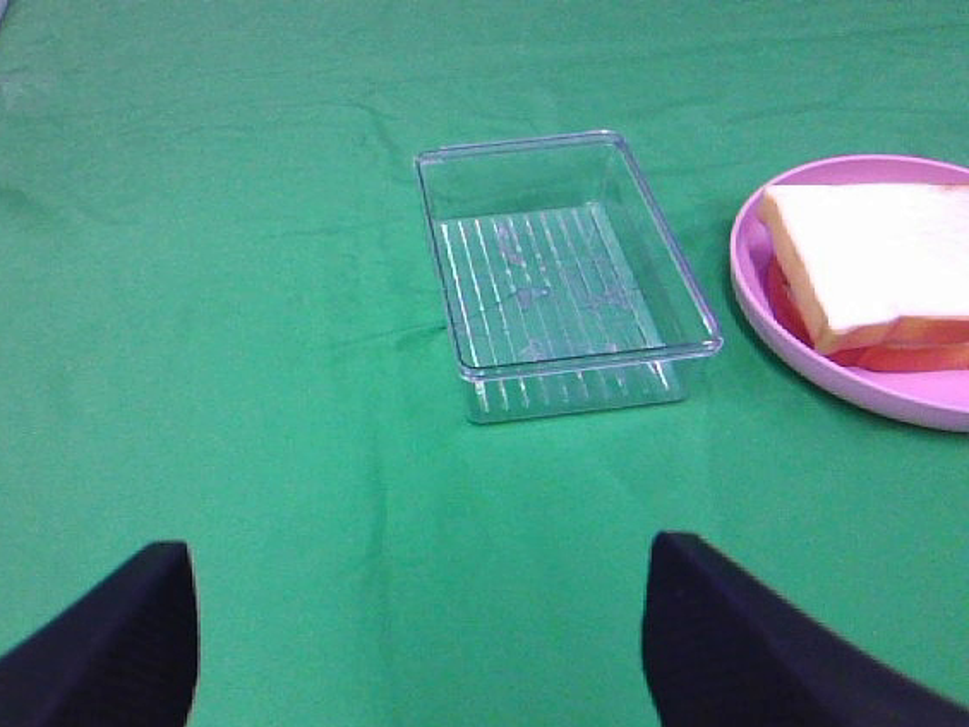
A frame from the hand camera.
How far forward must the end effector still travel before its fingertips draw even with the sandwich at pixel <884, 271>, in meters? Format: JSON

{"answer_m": 0.335}

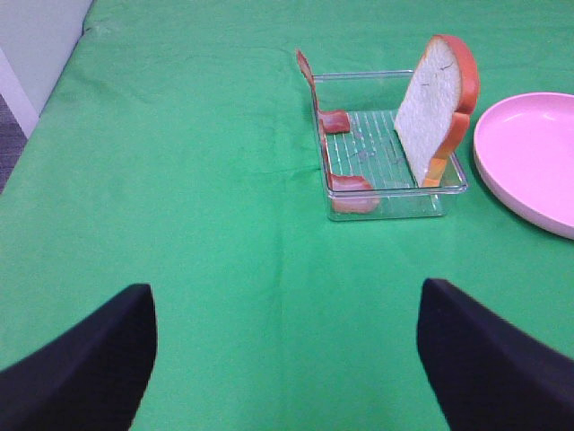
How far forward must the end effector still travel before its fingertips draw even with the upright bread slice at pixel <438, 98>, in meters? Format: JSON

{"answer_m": 0.326}

